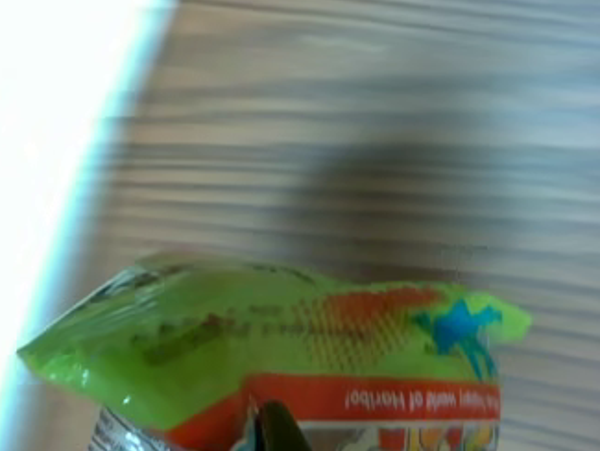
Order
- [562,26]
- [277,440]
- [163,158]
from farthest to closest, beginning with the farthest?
[163,158] → [562,26] → [277,440]

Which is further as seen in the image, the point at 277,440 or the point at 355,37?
the point at 355,37

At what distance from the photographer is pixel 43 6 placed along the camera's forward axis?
0.642 feet

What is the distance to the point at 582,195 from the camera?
18.0cm

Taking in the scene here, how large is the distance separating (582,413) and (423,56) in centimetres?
11.7

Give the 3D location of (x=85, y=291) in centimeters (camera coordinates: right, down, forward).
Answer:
(-7.6, 2.3, 20.7)

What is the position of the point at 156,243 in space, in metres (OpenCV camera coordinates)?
(-0.049, 0.006, 0.201)

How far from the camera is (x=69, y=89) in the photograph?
0.199 meters

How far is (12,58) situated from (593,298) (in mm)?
203

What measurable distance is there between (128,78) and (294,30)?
0.057 metres

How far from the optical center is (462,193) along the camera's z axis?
185 millimetres

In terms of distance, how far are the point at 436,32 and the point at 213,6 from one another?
7.0cm

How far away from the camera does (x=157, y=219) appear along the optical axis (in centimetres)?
20.0

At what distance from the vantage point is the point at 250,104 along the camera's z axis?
190 millimetres

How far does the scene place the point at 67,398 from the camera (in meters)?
0.213

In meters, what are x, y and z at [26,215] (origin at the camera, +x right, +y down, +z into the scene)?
(-0.098, -0.004, 0.206)

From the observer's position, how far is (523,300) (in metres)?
0.186

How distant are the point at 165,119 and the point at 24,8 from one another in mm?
64

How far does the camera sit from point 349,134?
187 mm

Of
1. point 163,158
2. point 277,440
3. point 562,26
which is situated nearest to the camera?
point 277,440

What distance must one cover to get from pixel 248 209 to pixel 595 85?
10.8 centimetres

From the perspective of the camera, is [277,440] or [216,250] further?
[216,250]

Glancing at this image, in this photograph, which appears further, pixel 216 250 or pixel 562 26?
pixel 216 250
